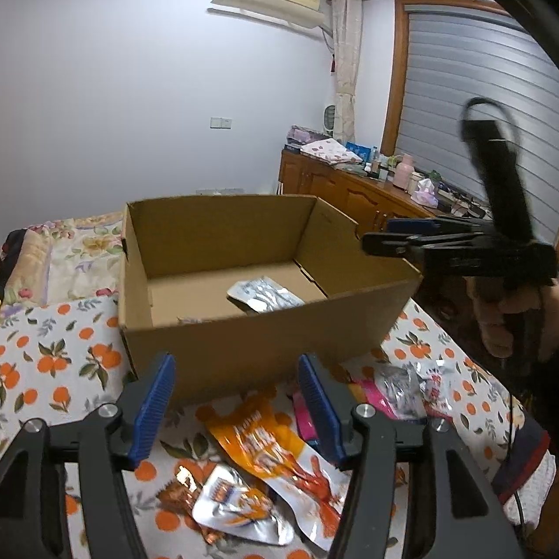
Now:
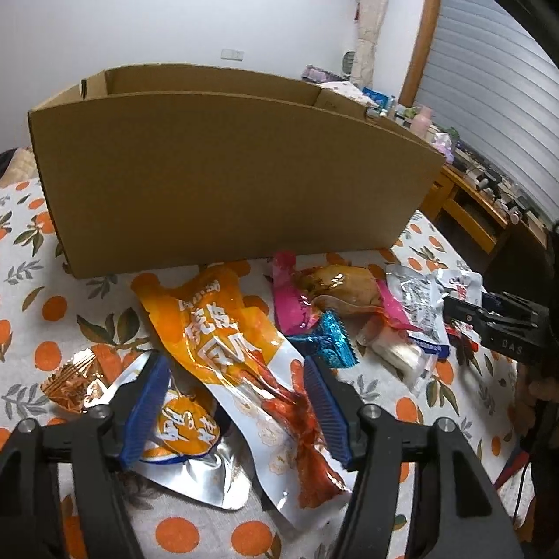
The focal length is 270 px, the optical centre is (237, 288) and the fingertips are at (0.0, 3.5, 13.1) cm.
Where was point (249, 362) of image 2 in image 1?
[286, 462]
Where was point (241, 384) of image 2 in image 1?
[282, 475]
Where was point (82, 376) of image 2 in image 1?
[185, 487]
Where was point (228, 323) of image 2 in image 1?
[269, 439]
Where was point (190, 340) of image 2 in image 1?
[247, 453]
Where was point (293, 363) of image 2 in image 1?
[312, 458]
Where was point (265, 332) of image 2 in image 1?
[293, 440]
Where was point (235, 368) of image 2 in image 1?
[278, 466]
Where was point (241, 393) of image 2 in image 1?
[282, 480]
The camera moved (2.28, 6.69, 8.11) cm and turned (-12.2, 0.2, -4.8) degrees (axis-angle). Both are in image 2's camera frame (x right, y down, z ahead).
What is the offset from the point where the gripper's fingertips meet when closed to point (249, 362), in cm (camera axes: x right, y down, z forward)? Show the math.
In image 1: (286, 462)
Lens distortion: too large to triangulate
Estimated depth ≈ 13.2 cm
Right of the camera = (x - centre x) * depth / focal length = (249 - 237) * 13.2 / 270 = 0.6 cm
Down from the camera = (y - centre y) * depth / focal length = (362 - 288) * 13.2 / 270 = 3.6 cm
Offset = (right, down, depth) - fingertips = (0.6, 3.6, 13.2) - (0.0, 3.5, 13.1) = (0.6, 0.1, 0.1) cm
Between the fingers? yes
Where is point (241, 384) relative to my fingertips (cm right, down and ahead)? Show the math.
In image 1: (282, 475)
Lens distortion: too large to triangulate
Estimated depth ≈ 12.5 cm
Right of the camera ≈ 0.2 cm
Down from the camera ≈ 4.7 cm
Offset = (right, down, depth) - fingertips = (0.2, 4.7, 12.5) - (0.0, 3.5, 13.1) = (0.2, 1.2, -0.6) cm
Between the fingers? maybe
